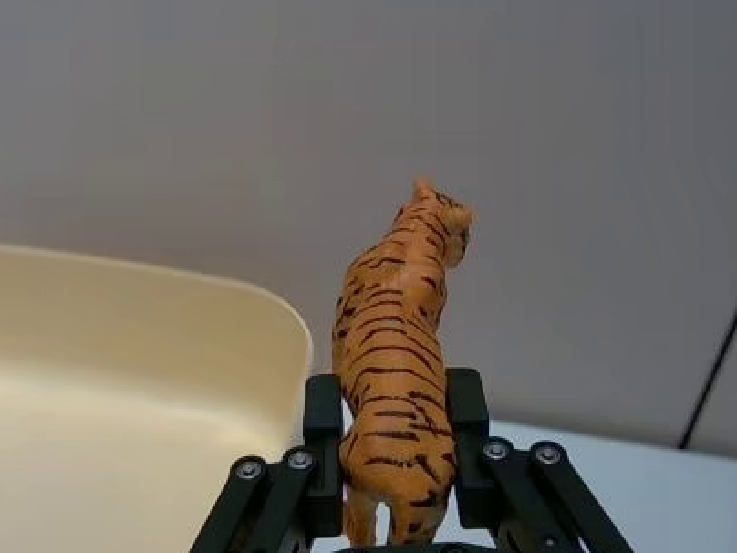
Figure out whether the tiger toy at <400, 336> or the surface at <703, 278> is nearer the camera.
Going with the tiger toy at <400, 336>.
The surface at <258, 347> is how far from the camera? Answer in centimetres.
Somewhere near 37.2 cm.
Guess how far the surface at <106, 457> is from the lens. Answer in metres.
Approximately 0.365 m.
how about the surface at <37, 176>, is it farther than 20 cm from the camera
yep
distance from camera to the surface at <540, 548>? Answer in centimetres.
Roughly 13.1 cm.
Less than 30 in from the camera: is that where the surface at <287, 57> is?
yep
